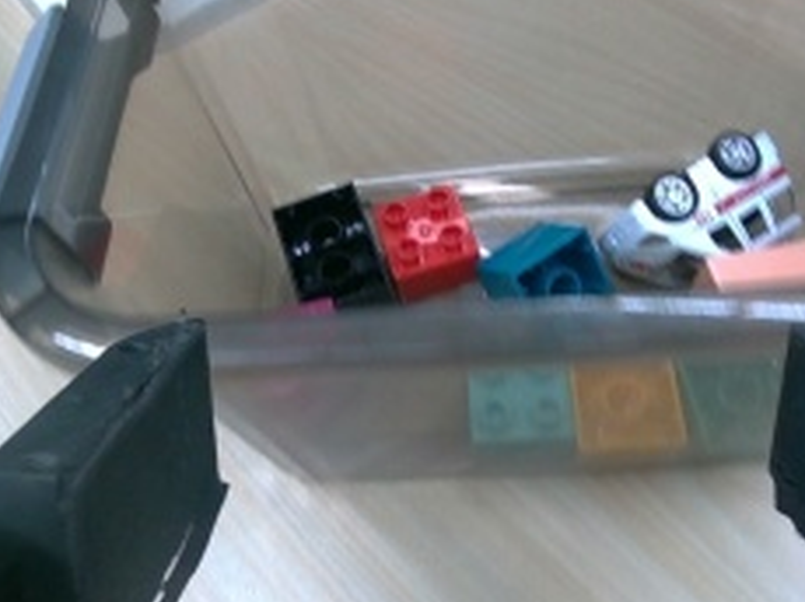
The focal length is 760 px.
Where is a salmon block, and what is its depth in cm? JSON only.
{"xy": [778, 264], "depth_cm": 23.8}
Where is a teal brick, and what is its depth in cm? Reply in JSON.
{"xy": [551, 264], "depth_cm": 25.6}
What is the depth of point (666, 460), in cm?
24.0
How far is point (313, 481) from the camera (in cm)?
25.3
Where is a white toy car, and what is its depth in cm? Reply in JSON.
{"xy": [715, 190], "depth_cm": 24.5}
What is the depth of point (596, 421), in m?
0.202
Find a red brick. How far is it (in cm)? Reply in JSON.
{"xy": [439, 236], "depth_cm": 26.9}
